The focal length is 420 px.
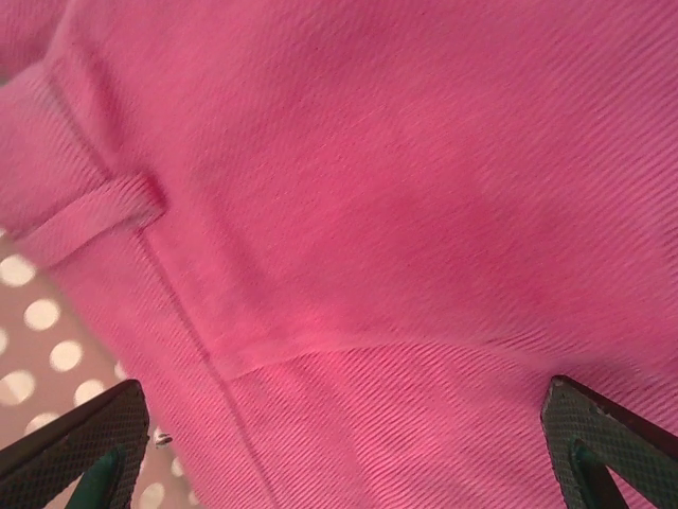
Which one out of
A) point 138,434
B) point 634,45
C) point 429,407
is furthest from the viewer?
point 429,407

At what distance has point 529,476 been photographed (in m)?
0.108

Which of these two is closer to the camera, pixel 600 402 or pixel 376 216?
pixel 600 402

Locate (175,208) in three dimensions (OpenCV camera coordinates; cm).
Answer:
(-4.5, -1.4, 11.5)

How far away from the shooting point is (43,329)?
0.124 m

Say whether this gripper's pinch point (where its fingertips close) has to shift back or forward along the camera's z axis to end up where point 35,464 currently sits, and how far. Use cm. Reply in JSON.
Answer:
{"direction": "back", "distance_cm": 3.3}

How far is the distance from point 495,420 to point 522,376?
0.57 inches

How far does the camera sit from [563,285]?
9.2 centimetres

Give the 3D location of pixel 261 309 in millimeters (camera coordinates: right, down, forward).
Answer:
(-22, 14, 119)

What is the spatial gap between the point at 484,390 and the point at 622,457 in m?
0.038

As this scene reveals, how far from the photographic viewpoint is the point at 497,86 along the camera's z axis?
0.270 feet

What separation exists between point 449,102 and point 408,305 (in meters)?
0.050

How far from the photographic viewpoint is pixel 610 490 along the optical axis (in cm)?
7.9

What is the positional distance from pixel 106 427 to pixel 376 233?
0.233 feet

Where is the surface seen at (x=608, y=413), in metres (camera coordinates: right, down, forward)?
(0.048, 0.027, 0.072)

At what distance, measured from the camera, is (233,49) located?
0.309 ft

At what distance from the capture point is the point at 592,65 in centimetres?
7.4

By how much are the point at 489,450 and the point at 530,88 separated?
0.289ft

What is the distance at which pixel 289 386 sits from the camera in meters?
0.127

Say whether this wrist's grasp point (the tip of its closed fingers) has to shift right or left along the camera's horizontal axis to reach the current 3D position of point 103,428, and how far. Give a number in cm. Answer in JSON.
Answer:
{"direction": "left", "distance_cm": 4.6}

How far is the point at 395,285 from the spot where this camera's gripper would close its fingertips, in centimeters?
3.1

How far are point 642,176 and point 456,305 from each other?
4.7 centimetres

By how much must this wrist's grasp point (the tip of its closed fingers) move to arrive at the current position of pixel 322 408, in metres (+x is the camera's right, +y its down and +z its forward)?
(-0.006, 0.012, 0.028)

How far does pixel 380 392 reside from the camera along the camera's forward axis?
0.379 feet

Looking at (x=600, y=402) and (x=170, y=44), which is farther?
(x=170, y=44)

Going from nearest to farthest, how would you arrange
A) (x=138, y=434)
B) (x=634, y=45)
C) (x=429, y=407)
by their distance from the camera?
1. (x=634, y=45)
2. (x=138, y=434)
3. (x=429, y=407)

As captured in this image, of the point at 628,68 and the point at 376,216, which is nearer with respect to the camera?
the point at 628,68
